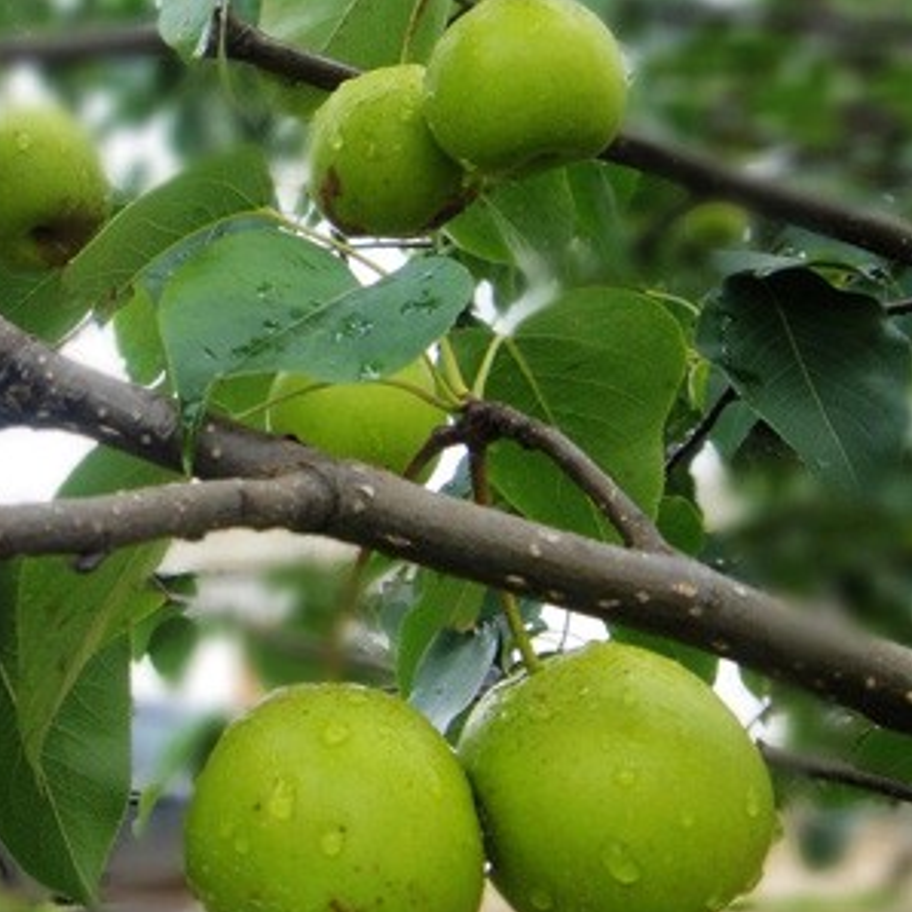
Which is farther away in this picture, the cluster of pear seen at <497, 803> or the tree branch seen at <754, 194>? Tell me briefly.
=> The tree branch, by depth.
How distant is the thick branch seen at <93, 414> from the tree branch seen at <754, 194>, in cm? Tell me briefly.
=> They're about 23.4 centimeters apart.
